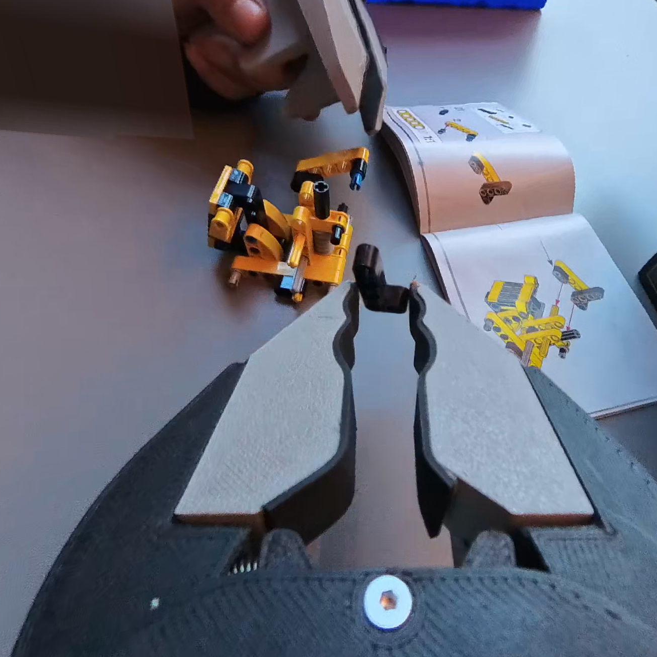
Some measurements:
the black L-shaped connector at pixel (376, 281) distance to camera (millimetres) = 130
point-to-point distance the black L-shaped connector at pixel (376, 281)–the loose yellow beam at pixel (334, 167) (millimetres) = 97
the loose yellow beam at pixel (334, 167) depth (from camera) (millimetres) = 202
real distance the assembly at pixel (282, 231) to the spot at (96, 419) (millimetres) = 112
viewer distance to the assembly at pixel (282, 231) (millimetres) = 203
